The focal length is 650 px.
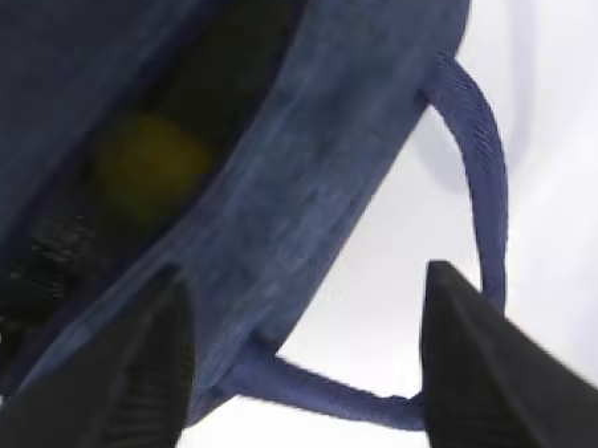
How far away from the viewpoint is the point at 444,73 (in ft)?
0.57

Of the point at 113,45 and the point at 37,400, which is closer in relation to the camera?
the point at 37,400

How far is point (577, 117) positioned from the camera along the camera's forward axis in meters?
0.37

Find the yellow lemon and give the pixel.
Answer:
(151, 161)

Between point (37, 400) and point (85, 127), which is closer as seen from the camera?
point (37, 400)

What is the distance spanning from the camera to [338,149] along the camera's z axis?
0.17 m

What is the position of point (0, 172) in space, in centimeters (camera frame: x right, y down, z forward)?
(-7.5, -1.3, 16.5)

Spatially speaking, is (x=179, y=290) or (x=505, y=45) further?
(x=505, y=45)

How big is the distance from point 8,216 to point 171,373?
8.7cm

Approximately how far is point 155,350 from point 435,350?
4.4 centimetres

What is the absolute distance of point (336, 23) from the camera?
16.6cm

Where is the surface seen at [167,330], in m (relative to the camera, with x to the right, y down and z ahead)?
(-0.019, 0.016, 0.099)

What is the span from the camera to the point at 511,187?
36.5cm

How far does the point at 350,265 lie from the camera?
0.36m

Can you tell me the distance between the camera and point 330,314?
1.182 ft

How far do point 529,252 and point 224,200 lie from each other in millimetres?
250

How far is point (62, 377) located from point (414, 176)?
295 millimetres

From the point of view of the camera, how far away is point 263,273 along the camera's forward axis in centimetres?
17.4
